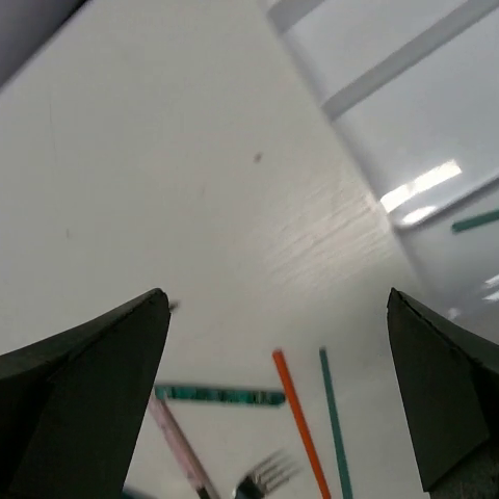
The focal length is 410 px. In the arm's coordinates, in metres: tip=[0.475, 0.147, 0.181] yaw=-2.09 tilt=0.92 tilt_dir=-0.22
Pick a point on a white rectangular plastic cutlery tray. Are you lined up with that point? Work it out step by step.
White rectangular plastic cutlery tray: at (420, 57)
Spot straight below the gripper: (365, 274)
Gap right in the picture ≈ 0.039 m
Gap up in the picture ≈ 0.152 m
Picture right, in the arm's axes = (cos(yaw), sin(yaw)) = (cos(-2.09), sin(-2.09)) = (-0.496, -0.868)
Picture up, in the arm's axes = (-sin(yaw), cos(yaw)) = (0.868, -0.496)
Move = gap right × picture right + gap up × picture up = 0.039 × (-0.496, -0.868) + 0.152 × (0.868, -0.496) = (0.113, -0.109) m
New position = tip + move = (0.475, 0.147) + (0.113, -0.109) = (0.588, 0.038) m
Length of the move = √(0.113² + (-0.109)²) = 0.157 m
Lined up (within 0.02 m)? 0.157 ≥ 0.02, so no
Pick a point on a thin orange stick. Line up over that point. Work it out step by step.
Thin orange stick: at (298, 421)
Spot straight below the gripper: (365, 274)
Gap right in the picture ≈ -0.052 m
Gap up in the picture ≈ -0.121 m
Picture right, in the arm's axes = (cos(yaw), sin(yaw)) = (cos(-2.09), sin(-2.09)) = (-0.496, -0.868)
Picture up, in the arm's axes = (-sin(yaw), cos(yaw)) = (0.868, -0.496)
Move = gap right × picture right + gap up × picture up = -0.052 × (-0.496, -0.868) + (-0.121) × (0.868, -0.496) = (-0.079, 0.105) m
New position = tip + move = (0.475, 0.147) + (-0.079, 0.105) = (0.396, 0.252) m
Length of the move = √((-0.079)² + 0.105²) = 0.131 m
Lined up already (within 0.02 m)? 0.131 ≥ 0.02, so no
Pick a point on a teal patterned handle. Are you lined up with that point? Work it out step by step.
Teal patterned handle: at (215, 394)
Spot straight below the gripper: (365, 274)
Gap right in the picture ≈ -0.128 m
Gap up in the picture ≈ -0.107 m
Picture right, in the arm's axes = (cos(yaw), sin(yaw)) = (cos(-2.09), sin(-2.09)) = (-0.496, -0.868)
Picture up, in the arm's axes = (-sin(yaw), cos(yaw)) = (0.868, -0.496)
Move = gap right × picture right + gap up × picture up = -0.128 × (-0.496, -0.868) + (-0.107) × (0.868, -0.496) = (-0.029, 0.164) m
New position = tip + move = (0.475, 0.147) + (-0.029, 0.164) = (0.446, 0.311) m
Length of the move = √((-0.029)² + 0.164²) = 0.167 m
Lined up (within 0.02 m)? 0.167 ≥ 0.02, so no
